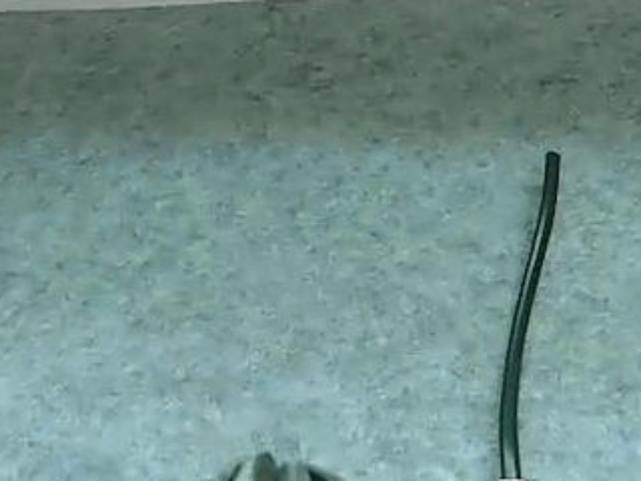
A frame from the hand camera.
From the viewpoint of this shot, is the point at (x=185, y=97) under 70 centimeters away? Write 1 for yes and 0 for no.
1
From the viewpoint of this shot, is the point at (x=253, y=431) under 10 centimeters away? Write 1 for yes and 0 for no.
0
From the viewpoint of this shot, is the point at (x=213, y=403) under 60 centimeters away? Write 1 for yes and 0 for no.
1
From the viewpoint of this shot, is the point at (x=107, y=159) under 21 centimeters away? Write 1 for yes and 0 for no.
0
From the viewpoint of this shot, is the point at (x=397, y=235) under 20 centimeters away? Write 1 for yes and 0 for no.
0
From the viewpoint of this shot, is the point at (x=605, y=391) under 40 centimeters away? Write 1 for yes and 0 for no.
1
